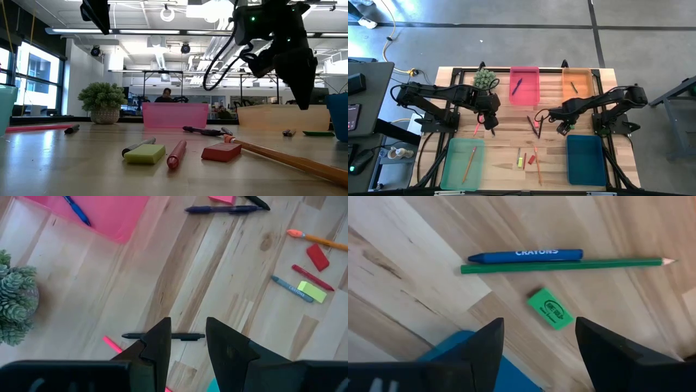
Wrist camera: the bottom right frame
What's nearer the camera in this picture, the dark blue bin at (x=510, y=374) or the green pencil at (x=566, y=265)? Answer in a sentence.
Looking at the dark blue bin at (x=510, y=374) and the green pencil at (x=566, y=265), the camera sits closer to the green pencil.
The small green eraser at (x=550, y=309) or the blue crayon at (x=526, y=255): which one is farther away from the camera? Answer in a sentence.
Between the small green eraser at (x=550, y=309) and the blue crayon at (x=526, y=255), the object deeper in the scene is the small green eraser.
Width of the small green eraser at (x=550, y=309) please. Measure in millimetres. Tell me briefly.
Measured across, the small green eraser at (x=550, y=309) comes to 22mm.
